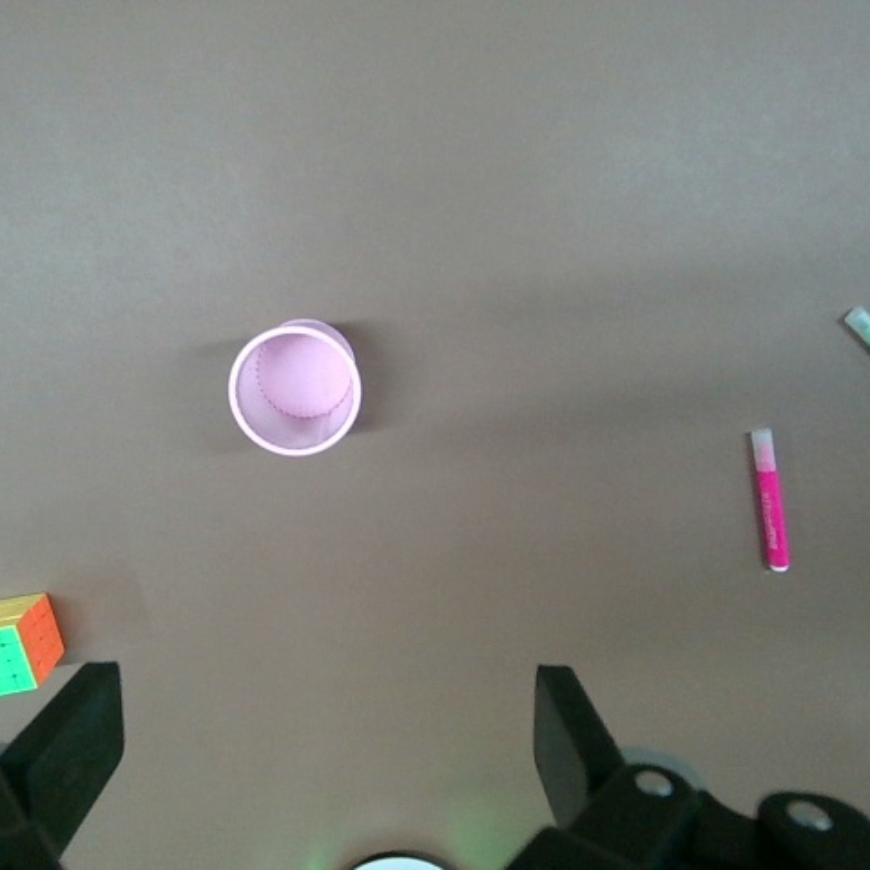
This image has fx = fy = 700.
(1) Looking at this frame, should the TCP go left to align with the pink cup at (292,388)?
Solution: yes
(2) Moving forward 220 mm along where it's aimed, does the hand stay short of the pink cup at (292,388)?
Solution: yes
